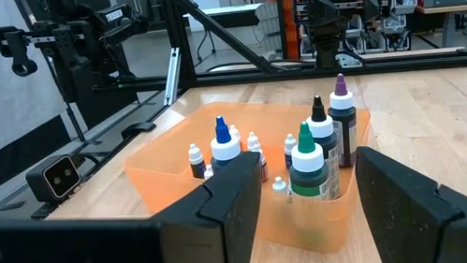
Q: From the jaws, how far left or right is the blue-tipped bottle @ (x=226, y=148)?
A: 6.3 centimeters to the left to line up with the blue-tipped bottle @ (x=226, y=148).
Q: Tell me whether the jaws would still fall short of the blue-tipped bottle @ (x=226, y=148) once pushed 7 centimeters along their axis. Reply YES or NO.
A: YES.
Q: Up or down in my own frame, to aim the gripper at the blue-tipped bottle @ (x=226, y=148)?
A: To aim directly at the blue-tipped bottle @ (x=226, y=148), the end effector must shift, in its own frame, down.
